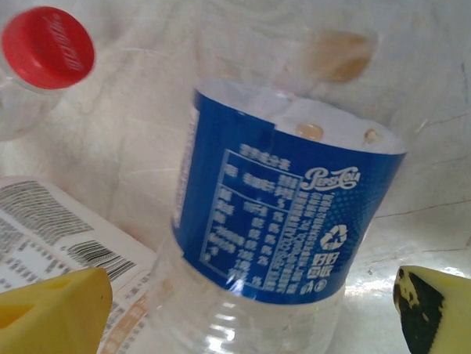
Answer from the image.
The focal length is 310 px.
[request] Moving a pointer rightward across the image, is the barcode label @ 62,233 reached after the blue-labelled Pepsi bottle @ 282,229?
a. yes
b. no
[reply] b.
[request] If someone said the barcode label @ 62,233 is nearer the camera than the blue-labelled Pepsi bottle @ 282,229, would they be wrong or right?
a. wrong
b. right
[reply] a.
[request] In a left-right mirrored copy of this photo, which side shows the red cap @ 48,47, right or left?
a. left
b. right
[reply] b.
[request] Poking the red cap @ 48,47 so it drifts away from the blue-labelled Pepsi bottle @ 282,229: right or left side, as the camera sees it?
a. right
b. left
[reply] a.
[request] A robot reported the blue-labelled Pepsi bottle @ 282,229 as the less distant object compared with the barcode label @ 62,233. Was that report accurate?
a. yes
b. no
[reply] a.
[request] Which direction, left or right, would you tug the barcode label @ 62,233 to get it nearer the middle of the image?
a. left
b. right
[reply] b.
